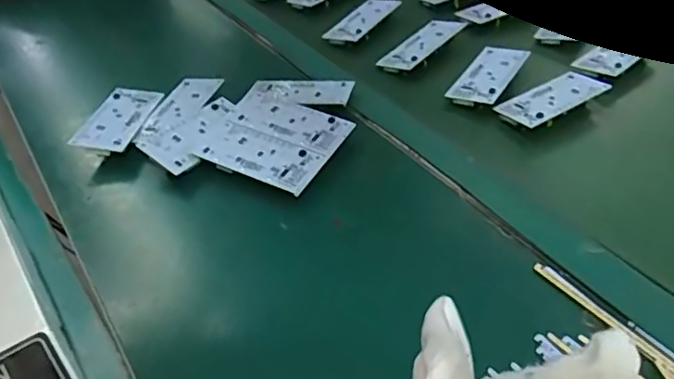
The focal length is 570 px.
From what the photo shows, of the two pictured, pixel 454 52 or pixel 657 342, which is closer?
pixel 657 342

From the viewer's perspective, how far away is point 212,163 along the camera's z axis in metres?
0.557

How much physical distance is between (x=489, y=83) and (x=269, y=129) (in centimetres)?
23.9

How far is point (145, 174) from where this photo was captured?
601 mm

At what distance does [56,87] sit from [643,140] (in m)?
1.040

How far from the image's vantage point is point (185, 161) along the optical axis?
1.826ft

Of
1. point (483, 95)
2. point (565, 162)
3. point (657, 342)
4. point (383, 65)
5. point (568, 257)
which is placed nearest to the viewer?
point (657, 342)

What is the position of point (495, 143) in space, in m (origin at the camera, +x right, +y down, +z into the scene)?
(0.156, -0.046, 0.555)

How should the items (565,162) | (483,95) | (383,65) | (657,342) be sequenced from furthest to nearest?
1. (383,65)
2. (483,95)
3. (565,162)
4. (657,342)

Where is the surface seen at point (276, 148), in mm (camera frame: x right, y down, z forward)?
(-58, -39, 552)

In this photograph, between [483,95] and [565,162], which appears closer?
[565,162]

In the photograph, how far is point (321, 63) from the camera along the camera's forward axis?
0.707 metres

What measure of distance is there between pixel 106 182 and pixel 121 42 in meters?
0.620

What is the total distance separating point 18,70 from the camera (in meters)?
1.046

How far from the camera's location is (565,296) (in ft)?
1.371

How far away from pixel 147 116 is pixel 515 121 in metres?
0.386

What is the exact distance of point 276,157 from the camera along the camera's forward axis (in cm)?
54.5

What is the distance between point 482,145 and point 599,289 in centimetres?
18.8

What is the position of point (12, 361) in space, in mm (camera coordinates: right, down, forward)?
(-222, 118, 407)

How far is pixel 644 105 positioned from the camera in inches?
23.24

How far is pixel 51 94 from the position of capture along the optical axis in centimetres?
113.3

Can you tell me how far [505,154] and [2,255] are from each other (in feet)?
1.471
